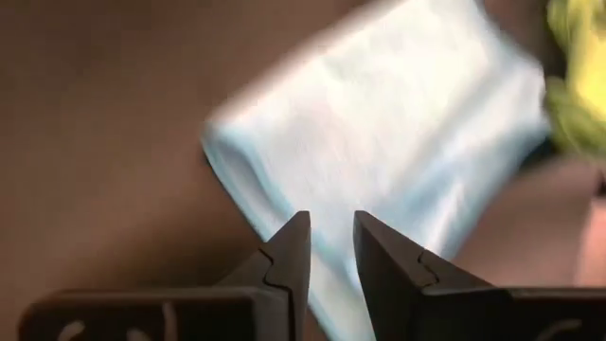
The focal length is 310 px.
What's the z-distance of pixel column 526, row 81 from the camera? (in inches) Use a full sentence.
The distance between the lens and pixel column 526, row 81 is 12.5 in.
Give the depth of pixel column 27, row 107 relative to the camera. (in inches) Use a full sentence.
The camera depth at pixel column 27, row 107 is 5.6 in.
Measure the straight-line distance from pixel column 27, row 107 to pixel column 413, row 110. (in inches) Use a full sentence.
The straight-line distance between pixel column 27, row 107 and pixel column 413, row 110 is 9.5 in.
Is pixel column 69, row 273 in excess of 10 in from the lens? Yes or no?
No
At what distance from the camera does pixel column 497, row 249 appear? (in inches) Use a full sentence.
Measured from the camera, pixel column 497, row 249 is 10.2 in away.
